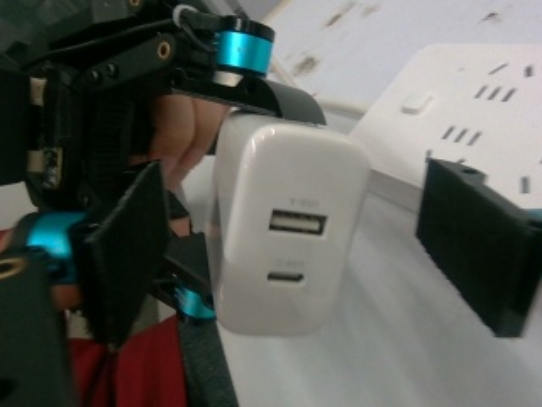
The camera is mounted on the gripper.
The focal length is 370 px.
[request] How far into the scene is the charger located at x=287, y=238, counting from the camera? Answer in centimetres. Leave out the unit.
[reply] 8.8
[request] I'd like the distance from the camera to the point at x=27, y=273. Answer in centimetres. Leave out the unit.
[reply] 6.5
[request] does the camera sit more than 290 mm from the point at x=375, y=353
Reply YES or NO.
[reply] NO.
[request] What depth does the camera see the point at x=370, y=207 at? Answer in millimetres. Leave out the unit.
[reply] 211
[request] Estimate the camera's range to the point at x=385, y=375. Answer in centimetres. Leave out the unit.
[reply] 15.5
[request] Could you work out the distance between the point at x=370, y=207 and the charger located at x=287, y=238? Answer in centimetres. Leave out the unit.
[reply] 13.4
